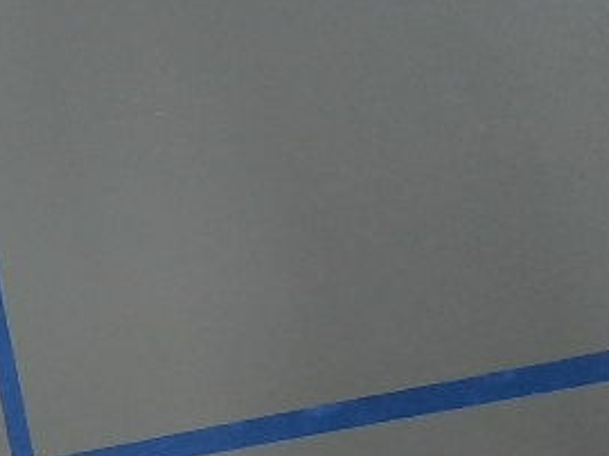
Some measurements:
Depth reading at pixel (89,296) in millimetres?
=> I'd say 403 mm.
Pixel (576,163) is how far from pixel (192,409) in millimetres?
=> They're about 164 mm apart.
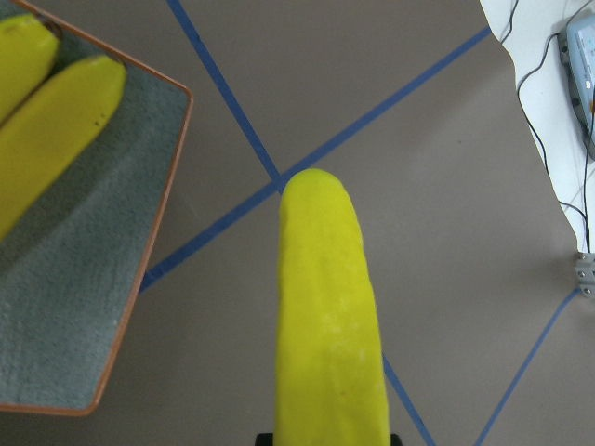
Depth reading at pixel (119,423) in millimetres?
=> I'd say 310 mm.
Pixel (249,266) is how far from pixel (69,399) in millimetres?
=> They're about 167 mm apart.
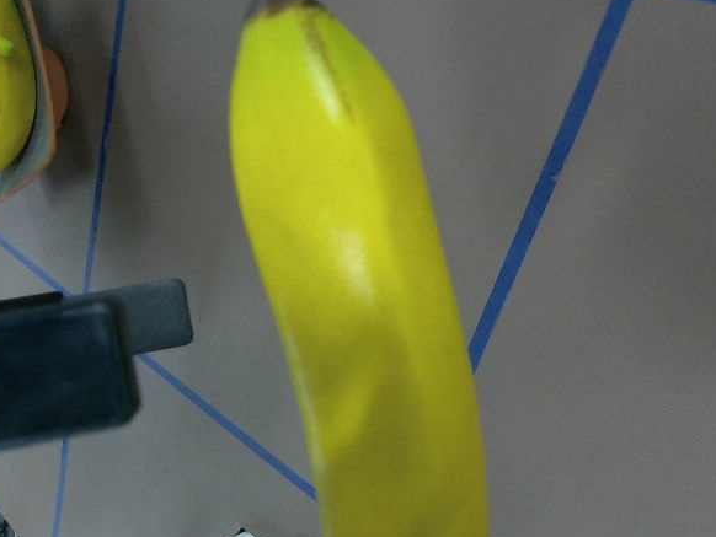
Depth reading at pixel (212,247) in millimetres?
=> I'd say 471 mm.
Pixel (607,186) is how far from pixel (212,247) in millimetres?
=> They're about 308 mm apart.
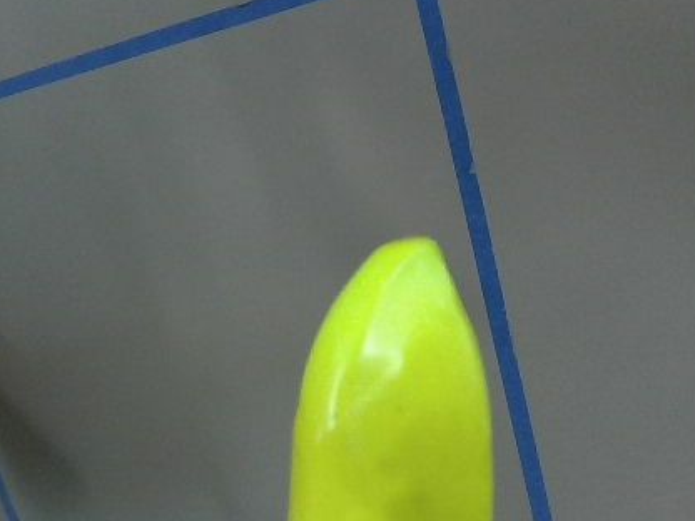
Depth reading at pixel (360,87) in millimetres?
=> I'd say 383 mm.
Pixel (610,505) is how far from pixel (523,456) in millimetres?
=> They're about 49 mm apart.
